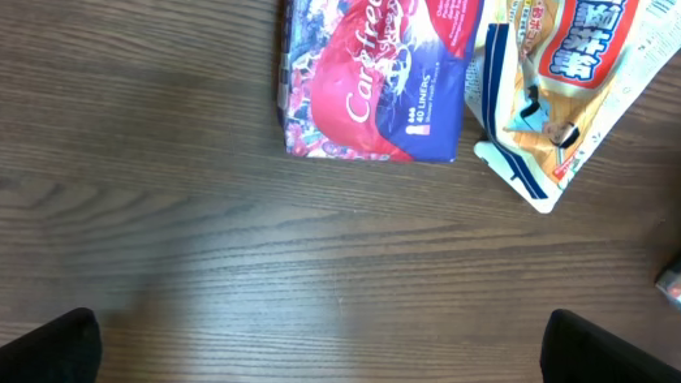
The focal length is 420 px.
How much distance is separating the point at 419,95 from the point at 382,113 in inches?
1.01

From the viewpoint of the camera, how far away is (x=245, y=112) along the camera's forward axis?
1.007ft

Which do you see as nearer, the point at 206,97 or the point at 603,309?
the point at 206,97

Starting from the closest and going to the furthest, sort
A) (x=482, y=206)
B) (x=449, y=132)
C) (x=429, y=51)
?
(x=429, y=51)
(x=449, y=132)
(x=482, y=206)

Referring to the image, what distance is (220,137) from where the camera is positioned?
12.16 inches

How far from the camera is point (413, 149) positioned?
280 mm

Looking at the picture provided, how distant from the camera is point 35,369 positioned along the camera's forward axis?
7.0cm

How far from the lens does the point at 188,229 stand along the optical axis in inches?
12.84

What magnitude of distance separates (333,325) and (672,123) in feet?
1.117

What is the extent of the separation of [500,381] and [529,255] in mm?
137

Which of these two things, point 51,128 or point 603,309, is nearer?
point 51,128

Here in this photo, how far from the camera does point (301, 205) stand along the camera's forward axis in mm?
337

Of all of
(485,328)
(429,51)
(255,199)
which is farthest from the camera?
(485,328)

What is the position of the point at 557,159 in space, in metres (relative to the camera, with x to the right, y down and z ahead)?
(0.138, -0.020, 0.276)

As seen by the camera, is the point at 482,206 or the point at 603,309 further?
the point at 603,309

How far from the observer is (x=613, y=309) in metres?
0.431

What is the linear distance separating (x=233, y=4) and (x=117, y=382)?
0.326m

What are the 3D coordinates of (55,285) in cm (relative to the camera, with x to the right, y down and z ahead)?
(-22.6, 7.5, 32.0)

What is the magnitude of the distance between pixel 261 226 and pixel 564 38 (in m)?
0.250

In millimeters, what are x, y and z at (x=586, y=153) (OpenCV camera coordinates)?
(175, -28, 311)

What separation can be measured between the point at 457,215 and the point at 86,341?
0.320m

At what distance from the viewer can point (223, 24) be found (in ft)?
0.938

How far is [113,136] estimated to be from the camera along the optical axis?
0.966ft
